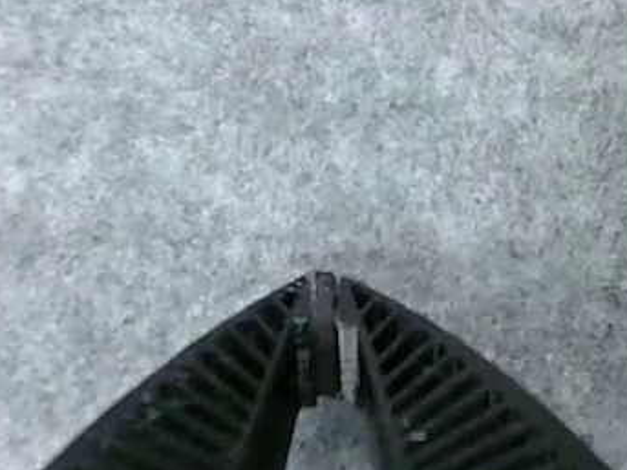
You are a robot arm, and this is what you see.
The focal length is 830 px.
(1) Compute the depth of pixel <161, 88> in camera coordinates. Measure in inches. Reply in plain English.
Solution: 5.3 inches or so.
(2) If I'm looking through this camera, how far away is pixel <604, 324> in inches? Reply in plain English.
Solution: Approximately 5.4 inches.
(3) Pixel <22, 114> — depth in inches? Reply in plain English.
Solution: Estimated at 5.3 inches.
